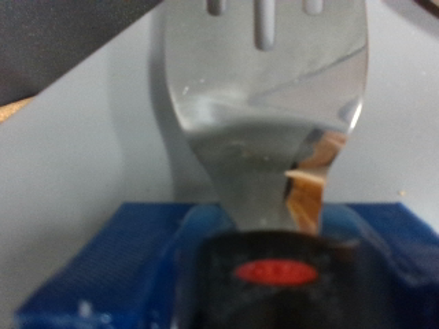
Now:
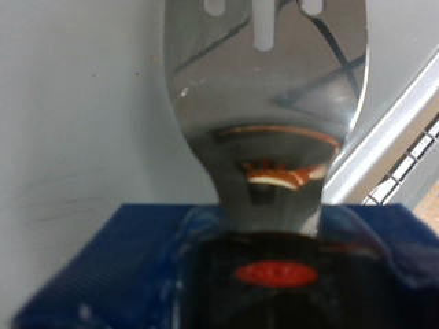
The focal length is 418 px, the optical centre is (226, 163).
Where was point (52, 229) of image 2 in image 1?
out of view
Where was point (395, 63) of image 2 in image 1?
out of view
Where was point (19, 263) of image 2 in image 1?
out of view
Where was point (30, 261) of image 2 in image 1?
out of view
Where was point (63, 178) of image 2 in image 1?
out of view
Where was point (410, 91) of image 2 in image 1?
out of view
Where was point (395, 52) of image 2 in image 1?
out of view
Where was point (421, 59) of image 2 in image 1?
out of view
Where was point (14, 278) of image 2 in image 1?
out of view
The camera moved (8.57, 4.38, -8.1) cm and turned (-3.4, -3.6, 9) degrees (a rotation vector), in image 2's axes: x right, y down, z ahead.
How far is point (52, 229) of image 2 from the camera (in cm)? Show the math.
Same point in image 1: out of view, so can't triangulate
Depth ≈ 16.0 cm
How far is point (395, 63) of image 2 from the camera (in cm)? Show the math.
Same point in image 1: out of view, so can't triangulate
Depth ≈ 15.7 cm
